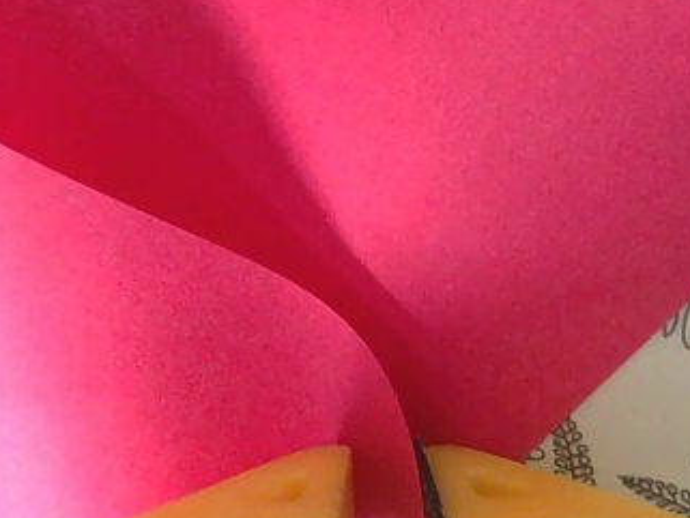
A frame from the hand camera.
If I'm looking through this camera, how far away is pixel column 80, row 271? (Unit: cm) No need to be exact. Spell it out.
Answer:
Ten centimetres
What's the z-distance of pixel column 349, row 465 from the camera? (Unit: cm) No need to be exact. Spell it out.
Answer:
Nine centimetres
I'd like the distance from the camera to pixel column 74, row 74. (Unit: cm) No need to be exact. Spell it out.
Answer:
Nine centimetres
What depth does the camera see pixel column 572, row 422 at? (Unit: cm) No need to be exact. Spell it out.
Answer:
Nine centimetres
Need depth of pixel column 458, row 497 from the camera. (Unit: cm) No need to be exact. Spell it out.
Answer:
Eight centimetres
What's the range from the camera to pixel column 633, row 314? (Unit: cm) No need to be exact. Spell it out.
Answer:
Eight centimetres
